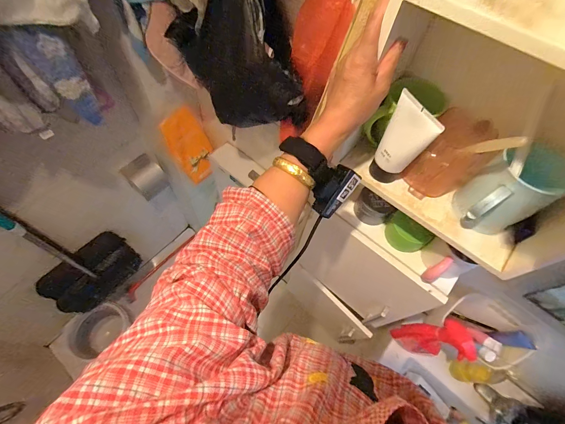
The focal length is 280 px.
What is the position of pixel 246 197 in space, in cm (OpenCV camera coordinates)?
(-4.1, -1.6, 31.3)

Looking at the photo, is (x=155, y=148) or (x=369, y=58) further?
(x=155, y=148)

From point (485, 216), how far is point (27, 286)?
1477 millimetres

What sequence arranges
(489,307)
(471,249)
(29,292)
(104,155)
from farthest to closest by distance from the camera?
(29,292), (104,155), (489,307), (471,249)

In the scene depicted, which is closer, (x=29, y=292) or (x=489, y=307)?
(x=489, y=307)

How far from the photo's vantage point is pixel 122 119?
941 millimetres

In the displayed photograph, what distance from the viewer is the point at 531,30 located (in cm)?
23.1

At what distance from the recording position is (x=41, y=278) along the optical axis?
109.1 centimetres

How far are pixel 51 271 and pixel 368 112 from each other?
1367 millimetres

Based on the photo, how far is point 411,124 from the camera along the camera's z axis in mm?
369

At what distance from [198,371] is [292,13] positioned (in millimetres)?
565

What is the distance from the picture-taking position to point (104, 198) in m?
1.118

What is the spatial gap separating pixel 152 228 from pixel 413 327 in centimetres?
120.8

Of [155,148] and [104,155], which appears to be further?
[155,148]

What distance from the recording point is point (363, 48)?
301 mm

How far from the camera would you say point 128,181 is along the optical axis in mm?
1146

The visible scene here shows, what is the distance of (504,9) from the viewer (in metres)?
0.243

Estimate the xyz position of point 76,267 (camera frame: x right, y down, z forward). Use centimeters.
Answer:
(-91.0, 24.7, 119.4)

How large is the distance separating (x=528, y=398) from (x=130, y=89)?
148.3 centimetres

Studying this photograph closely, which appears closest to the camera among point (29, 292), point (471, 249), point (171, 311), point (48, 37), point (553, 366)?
point (171, 311)

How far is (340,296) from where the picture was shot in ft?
2.659

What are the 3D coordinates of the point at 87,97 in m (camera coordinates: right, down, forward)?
(-0.436, -0.255, 0.615)

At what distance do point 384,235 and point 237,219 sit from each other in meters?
0.385
